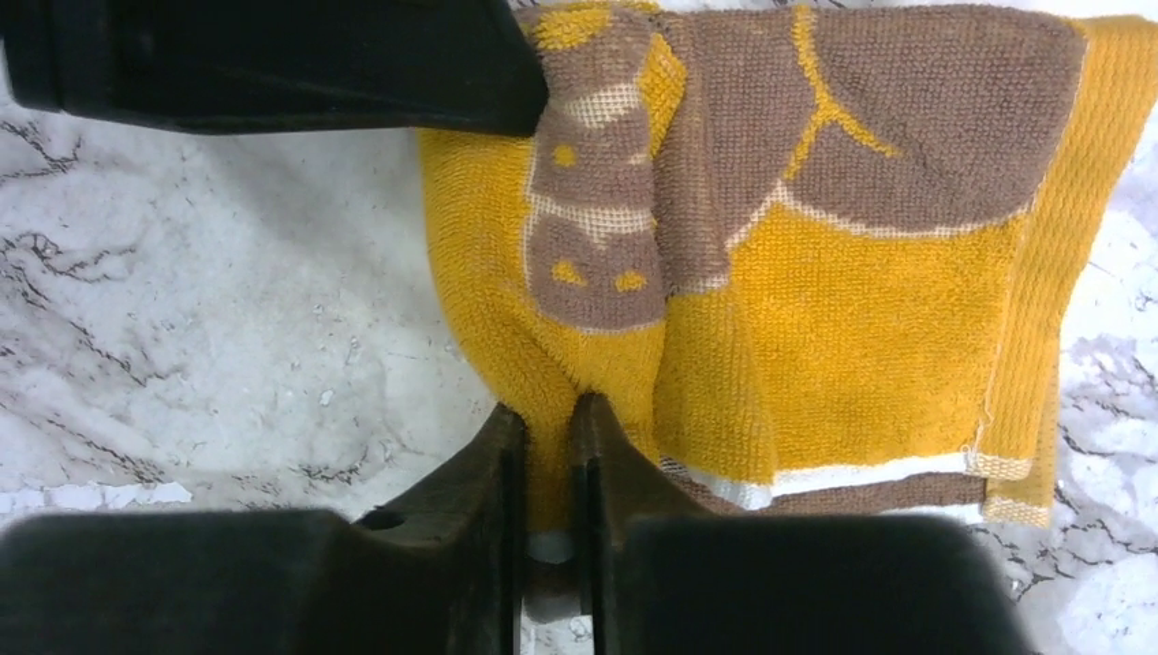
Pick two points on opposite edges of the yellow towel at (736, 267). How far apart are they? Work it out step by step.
Actual size ~ 15.6 cm
Opposite edges: (432, 267), (1080, 267)
Apparent size = 1080 - 432 = 648 px
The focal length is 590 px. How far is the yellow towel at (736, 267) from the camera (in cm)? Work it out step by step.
Distance from the camera = focal length * actual size / apparent size = 590 * 15.6 / 648 = 14.2 cm
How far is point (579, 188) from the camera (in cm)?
12.5
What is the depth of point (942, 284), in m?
0.148
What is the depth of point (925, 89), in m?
0.132
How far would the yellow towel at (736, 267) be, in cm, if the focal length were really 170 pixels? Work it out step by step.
Distance from the camera = focal length * actual size / apparent size = 170 * 15.6 / 648 = 4.1 cm
